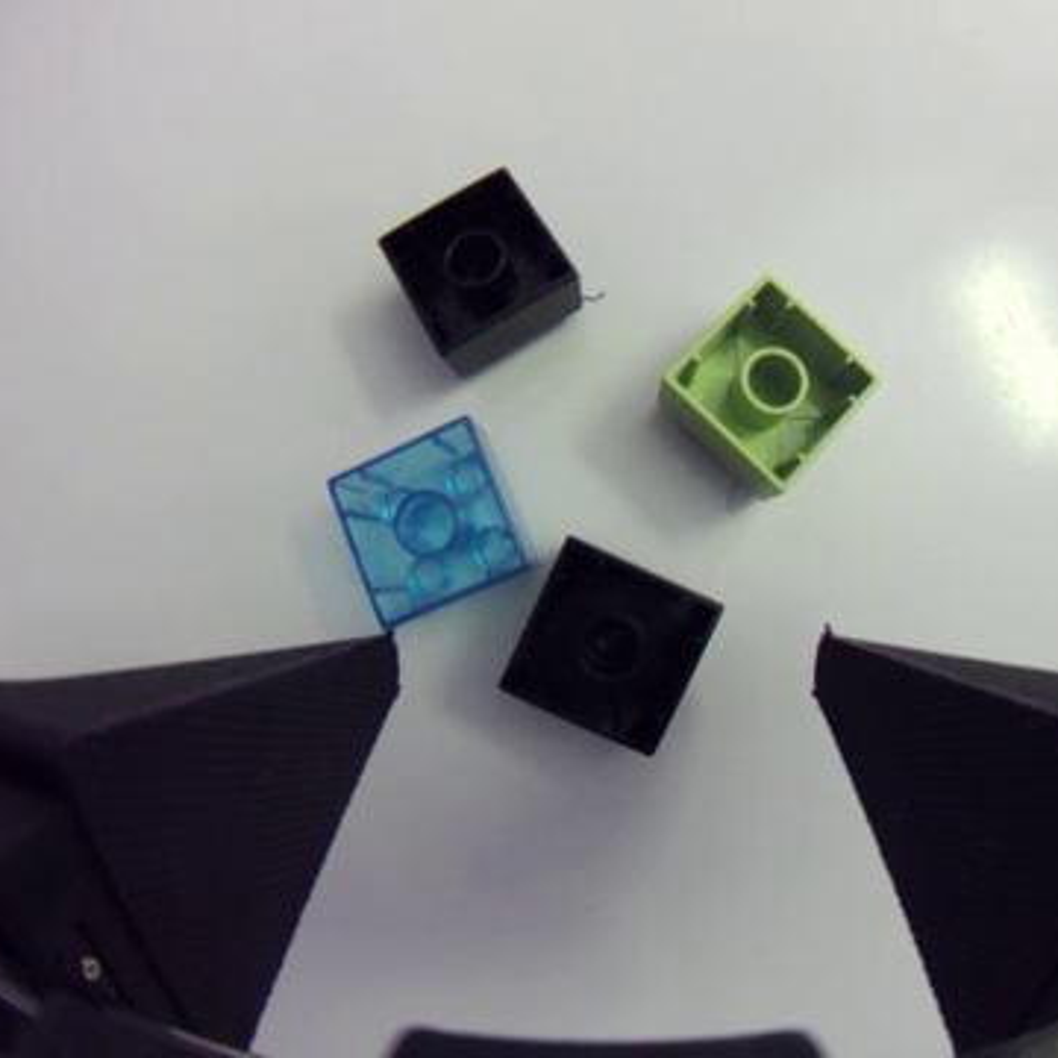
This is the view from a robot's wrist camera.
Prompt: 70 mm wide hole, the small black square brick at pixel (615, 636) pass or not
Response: yes

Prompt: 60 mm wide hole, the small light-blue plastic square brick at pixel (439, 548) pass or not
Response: yes

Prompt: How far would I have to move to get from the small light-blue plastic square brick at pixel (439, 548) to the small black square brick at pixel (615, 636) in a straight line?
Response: 37 mm

